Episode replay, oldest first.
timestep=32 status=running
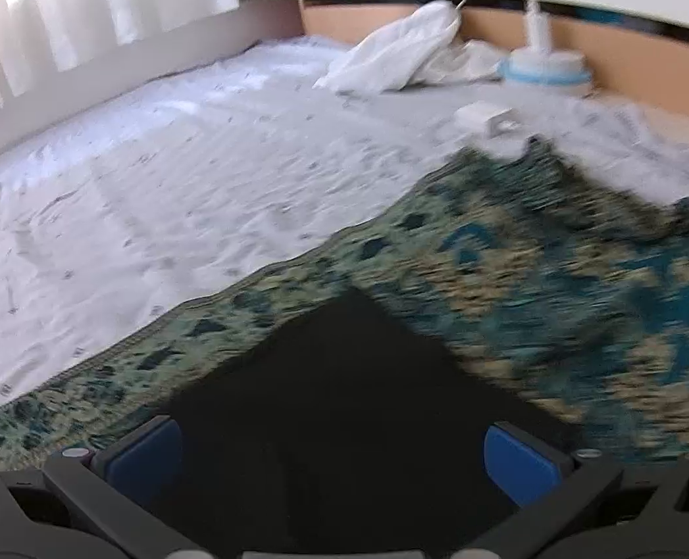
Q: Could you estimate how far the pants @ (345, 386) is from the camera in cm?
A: 30.4 cm
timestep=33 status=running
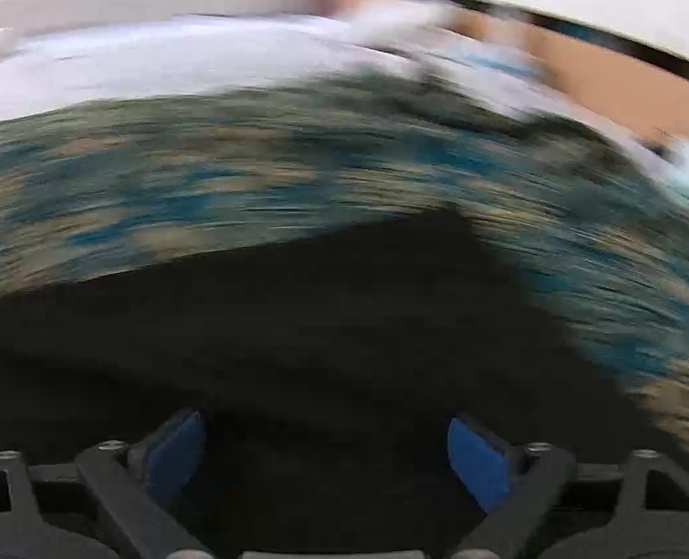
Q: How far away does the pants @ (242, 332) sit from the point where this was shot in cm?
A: 16.9 cm
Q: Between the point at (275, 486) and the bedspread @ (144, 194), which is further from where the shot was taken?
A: the bedspread @ (144, 194)
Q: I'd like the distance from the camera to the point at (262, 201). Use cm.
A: 28.3 cm
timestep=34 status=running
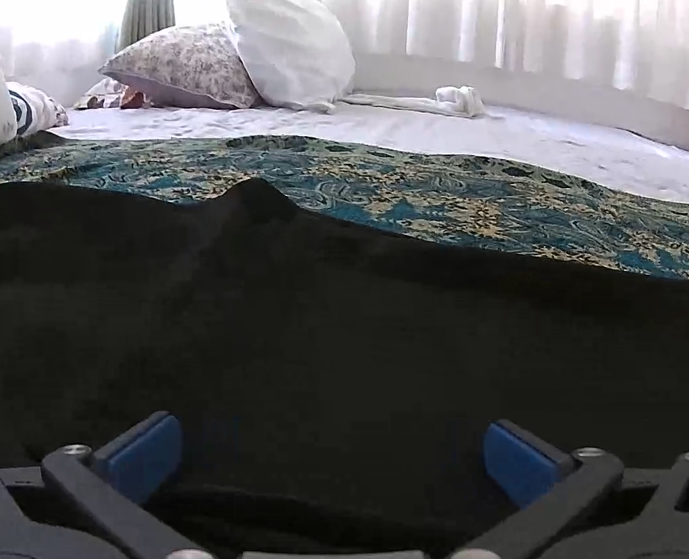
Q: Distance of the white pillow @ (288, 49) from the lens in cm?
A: 102.2 cm
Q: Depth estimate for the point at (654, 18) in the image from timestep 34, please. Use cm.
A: 127.0 cm
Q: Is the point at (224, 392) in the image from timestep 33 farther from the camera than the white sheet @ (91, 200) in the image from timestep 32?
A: no
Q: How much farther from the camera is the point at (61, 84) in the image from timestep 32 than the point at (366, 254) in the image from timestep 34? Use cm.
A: 83.9 cm
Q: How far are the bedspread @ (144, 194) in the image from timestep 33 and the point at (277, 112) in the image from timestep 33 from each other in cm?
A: 18.7 cm
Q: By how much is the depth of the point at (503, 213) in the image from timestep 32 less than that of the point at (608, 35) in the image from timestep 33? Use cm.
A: 22.9 cm
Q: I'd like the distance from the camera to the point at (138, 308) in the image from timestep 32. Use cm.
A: 41.7 cm
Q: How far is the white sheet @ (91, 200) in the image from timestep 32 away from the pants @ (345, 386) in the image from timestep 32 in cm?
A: 54.2 cm
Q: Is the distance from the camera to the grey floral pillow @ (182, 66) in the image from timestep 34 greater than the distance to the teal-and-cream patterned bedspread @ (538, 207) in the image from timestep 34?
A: yes
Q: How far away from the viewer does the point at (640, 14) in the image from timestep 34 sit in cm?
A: 128.3 cm
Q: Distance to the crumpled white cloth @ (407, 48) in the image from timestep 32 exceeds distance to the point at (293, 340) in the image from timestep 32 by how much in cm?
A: 42.3 cm
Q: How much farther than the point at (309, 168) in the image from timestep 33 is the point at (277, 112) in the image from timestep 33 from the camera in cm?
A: 10.9 cm
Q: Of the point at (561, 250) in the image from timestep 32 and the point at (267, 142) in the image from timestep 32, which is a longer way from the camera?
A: the point at (267, 142) in the image from timestep 32
